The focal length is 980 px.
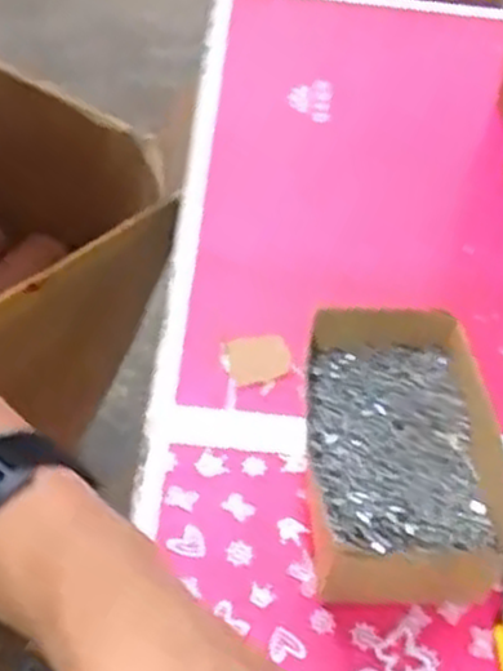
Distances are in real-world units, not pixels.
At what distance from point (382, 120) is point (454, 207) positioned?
138 mm

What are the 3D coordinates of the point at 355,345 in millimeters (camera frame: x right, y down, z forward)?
(68, 6, 631)

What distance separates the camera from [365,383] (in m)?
0.62

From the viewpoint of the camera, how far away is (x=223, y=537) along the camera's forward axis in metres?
0.57

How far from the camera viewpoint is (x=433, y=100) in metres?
1.05

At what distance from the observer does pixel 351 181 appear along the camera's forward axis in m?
1.18

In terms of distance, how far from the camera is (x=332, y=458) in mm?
591

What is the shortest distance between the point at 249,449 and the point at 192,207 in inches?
9.93

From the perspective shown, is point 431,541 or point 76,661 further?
point 431,541

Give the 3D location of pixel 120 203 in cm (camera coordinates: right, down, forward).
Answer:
(-13.4, -13.6, 100.5)

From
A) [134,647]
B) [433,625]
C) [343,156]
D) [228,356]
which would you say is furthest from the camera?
[343,156]

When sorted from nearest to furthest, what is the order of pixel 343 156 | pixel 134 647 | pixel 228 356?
1. pixel 134 647
2. pixel 228 356
3. pixel 343 156

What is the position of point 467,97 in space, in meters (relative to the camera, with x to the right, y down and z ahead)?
(0.228, -0.251, 1.010)

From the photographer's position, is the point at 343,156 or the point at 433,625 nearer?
the point at 433,625

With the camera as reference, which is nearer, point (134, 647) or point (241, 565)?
point (134, 647)

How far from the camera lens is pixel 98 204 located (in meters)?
1.02

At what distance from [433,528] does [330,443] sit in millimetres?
81

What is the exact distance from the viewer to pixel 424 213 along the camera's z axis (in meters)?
1.11

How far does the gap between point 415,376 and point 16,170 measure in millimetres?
618

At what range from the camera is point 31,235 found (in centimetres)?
106.8

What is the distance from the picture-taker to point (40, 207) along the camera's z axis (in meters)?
1.06

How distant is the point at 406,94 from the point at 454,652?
695 mm

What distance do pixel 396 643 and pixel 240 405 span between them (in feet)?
0.60
